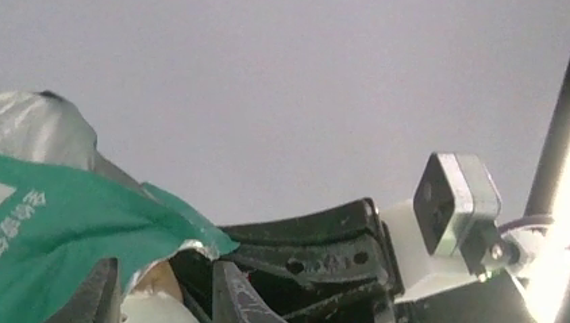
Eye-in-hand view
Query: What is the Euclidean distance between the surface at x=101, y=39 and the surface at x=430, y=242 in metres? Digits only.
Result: 0.513
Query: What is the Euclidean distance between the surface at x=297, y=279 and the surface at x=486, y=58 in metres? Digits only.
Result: 0.667
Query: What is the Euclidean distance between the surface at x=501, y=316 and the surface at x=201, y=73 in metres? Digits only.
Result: 0.496
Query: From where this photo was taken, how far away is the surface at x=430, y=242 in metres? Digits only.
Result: 0.306
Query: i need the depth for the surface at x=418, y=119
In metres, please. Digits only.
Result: 0.870
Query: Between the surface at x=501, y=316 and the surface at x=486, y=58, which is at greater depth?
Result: surface at x=486, y=58
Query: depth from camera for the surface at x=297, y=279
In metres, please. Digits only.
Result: 0.298
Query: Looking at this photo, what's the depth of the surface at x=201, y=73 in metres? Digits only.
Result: 0.741
